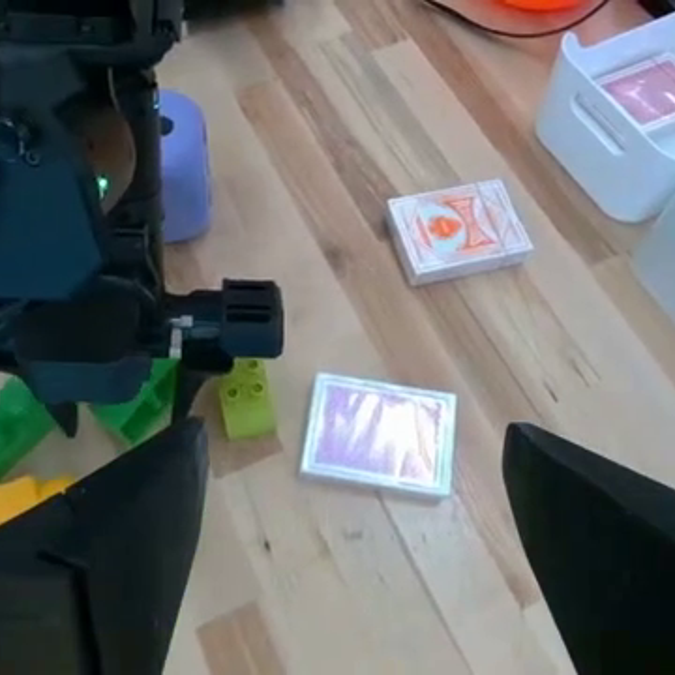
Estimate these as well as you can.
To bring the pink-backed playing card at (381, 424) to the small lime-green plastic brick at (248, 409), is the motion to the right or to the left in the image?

left

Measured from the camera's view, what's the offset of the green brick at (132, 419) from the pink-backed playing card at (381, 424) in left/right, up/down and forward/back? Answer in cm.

15.6 left, then 0.4 up, then 0.3 back

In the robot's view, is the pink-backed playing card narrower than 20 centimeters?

Yep

